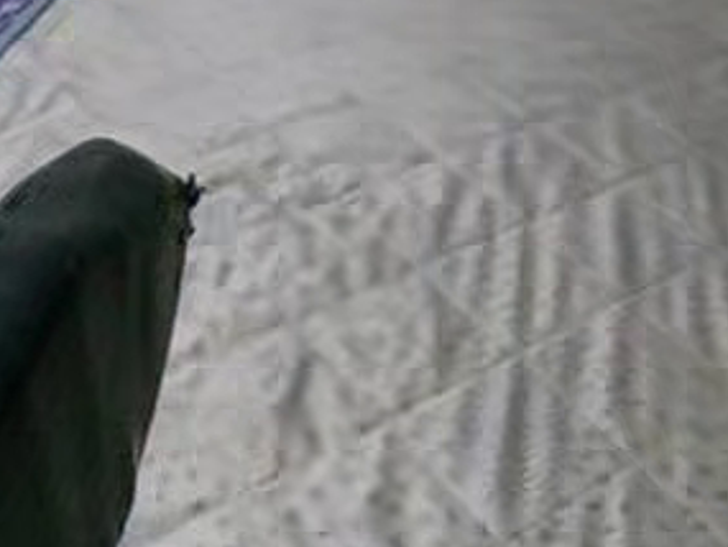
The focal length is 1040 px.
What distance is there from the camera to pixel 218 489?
558mm

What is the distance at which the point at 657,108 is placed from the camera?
850 mm

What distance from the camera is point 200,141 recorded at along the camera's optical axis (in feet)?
2.574

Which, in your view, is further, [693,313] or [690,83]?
[690,83]

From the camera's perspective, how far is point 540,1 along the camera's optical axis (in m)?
0.980

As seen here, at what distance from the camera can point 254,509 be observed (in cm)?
55.0

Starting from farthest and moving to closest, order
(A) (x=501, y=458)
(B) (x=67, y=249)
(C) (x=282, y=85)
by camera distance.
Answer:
1. (C) (x=282, y=85)
2. (A) (x=501, y=458)
3. (B) (x=67, y=249)

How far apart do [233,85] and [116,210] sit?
779 mm

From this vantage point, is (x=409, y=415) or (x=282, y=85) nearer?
(x=409, y=415)

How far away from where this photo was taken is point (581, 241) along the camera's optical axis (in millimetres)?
717

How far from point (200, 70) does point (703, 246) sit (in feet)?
1.389

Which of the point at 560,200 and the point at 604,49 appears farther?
the point at 604,49

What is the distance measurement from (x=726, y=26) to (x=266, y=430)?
63.8 centimetres

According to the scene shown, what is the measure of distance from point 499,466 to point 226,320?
0.615 ft

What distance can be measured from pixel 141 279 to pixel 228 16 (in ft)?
2.869

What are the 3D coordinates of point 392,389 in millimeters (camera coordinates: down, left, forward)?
(65, -17, 611)

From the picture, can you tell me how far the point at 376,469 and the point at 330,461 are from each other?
25 millimetres

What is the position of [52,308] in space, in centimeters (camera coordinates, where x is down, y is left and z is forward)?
(0.2, 2.1, 7.2)

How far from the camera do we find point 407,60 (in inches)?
34.85

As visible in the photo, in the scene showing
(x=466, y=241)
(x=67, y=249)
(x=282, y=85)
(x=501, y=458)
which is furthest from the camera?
(x=282, y=85)

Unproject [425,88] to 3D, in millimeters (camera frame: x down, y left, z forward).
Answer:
(-153, -52, 855)

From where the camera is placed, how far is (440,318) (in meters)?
0.655

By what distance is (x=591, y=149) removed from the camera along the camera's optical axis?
80.0 cm
